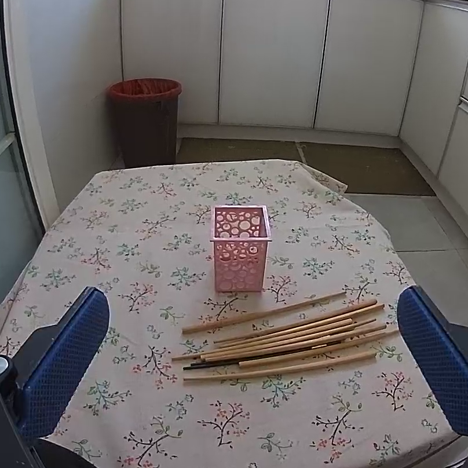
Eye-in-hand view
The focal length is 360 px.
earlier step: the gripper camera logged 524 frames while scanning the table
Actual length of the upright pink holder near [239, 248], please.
0.124m
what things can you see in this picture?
pink holder, thin sticks, floral tablecloth, trash bin, cabinets, mats, blue gripper fingers
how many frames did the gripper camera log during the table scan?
524 frames
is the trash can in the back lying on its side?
no, it's standing upright.
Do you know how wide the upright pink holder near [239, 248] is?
0.070m
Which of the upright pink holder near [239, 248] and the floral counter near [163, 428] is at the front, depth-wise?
the floral counter
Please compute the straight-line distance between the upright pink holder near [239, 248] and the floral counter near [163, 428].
0.241m
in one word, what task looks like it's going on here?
tidying
